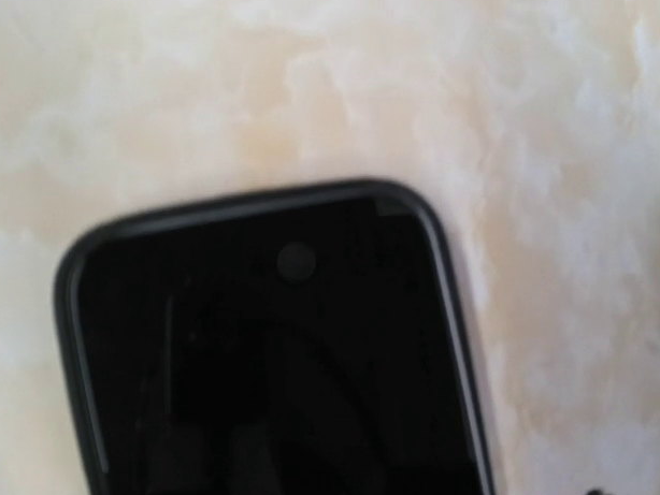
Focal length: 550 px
Prompt: Along the viewing direction, how far away is point (377, 41)?
Response: approximately 0.124m

Prompt: From point (393, 217), how far is point (521, 173)?
Response: approximately 0.039m

Prompt: what depth is point (311, 244) at
Response: approximately 0.109m

Prompt: How far back from the lens is point (521, 173)?
Response: approximately 0.129m

Prompt: If you stretched a string from point (529, 304) straight to point (33, 369), how long would it be?
Response: approximately 0.108m

Prompt: What is the distance between the camera and point (301, 201)?
Response: approximately 0.110m

Prompt: Is point (33, 369) farther from the camera than point (529, 304), or is it the other way around?
Response: point (529, 304)

Prompt: Point (377, 41) to point (301, 201), how far?
Response: approximately 0.045m

